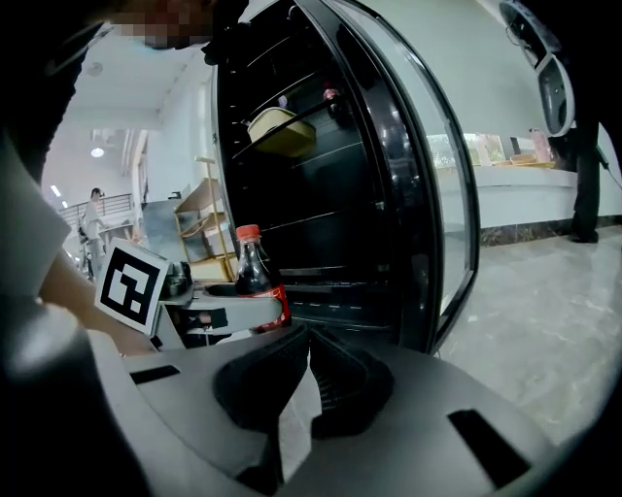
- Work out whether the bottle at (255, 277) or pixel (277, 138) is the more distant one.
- pixel (277, 138)
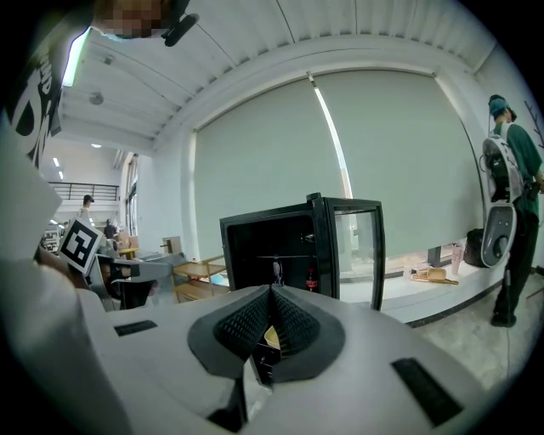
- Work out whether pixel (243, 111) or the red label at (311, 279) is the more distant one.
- pixel (243, 111)
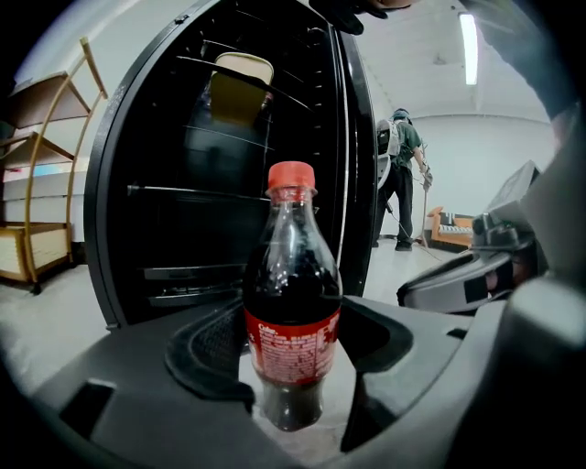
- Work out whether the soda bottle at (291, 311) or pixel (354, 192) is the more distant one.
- pixel (354, 192)
